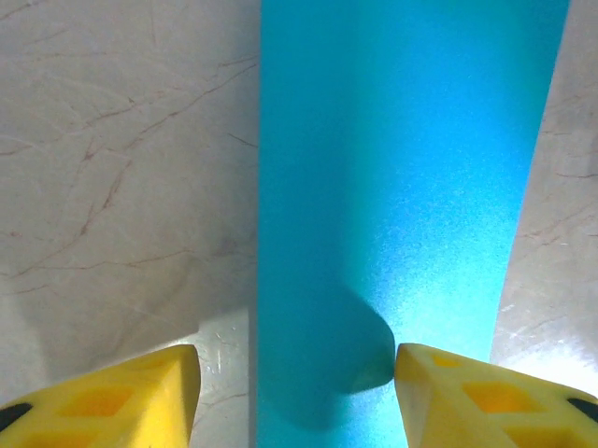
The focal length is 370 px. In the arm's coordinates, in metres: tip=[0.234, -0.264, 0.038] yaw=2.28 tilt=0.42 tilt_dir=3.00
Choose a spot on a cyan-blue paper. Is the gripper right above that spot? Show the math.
Cyan-blue paper: pixel (402, 106)
Spot straight below the gripper: (279, 336)
Gap right in the image ≈ 0.033 m
Gap up in the image ≈ 0.065 m
Image right, in the arm's axes = (cos(yaw), sin(yaw)) = (cos(2.28), sin(2.28)) = (-0.651, 0.759)
Image up, in the arm's axes = (-sin(yaw), cos(yaw)) = (-0.759, -0.651)
Move = gap right × image right + gap up × image up = 0.033 × (-0.651, 0.759) + 0.065 × (-0.759, -0.651) = (-0.071, -0.017) m
New position = tip + move = (0.234, -0.264) + (-0.071, -0.017) = (0.163, -0.281) m
Distance to move = √((-0.071)² + (-0.017)²) = 0.073 m
Lined up (within 0.02 m)? 0.073 ≥ 0.02, so no
